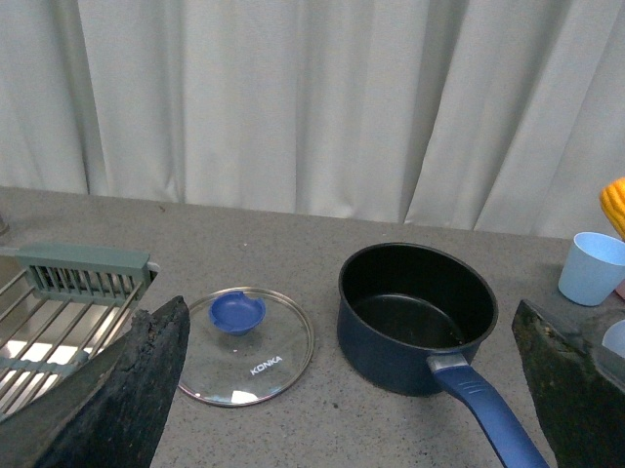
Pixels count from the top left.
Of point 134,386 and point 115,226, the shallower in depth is point 134,386.
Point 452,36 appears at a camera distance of 545 mm.
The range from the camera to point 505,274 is 606 mm.
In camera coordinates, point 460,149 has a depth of 612 mm.
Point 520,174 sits 624 mm from the camera.
